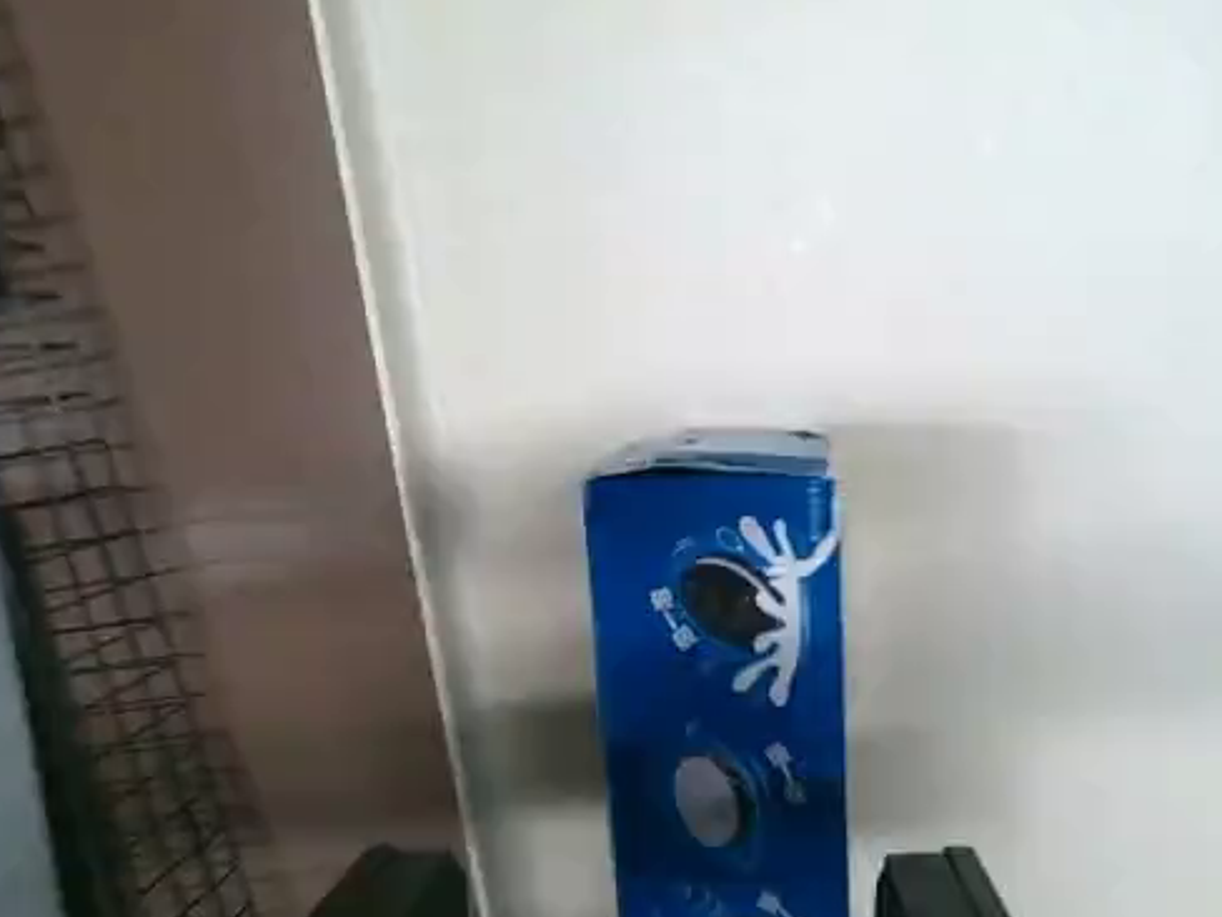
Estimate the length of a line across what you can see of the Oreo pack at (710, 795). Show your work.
True size ≈ 5.1 cm
Opposite edges: (609, 798), (845, 792)
Size in the image = √((845 - 609)² + (798 - 792)²) = 236 px
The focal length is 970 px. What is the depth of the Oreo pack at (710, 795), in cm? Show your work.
Depth = focal length · true size / size in the image = 970 · 5.1 / 236 = 21.0 cm
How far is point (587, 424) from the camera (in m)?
0.258
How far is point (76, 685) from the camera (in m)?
0.293
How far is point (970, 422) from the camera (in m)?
0.246
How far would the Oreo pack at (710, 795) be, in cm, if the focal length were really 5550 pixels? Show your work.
Depth = focal length · true size / size in the image = 5550 · 5.1 / 236 = 119.9 cm
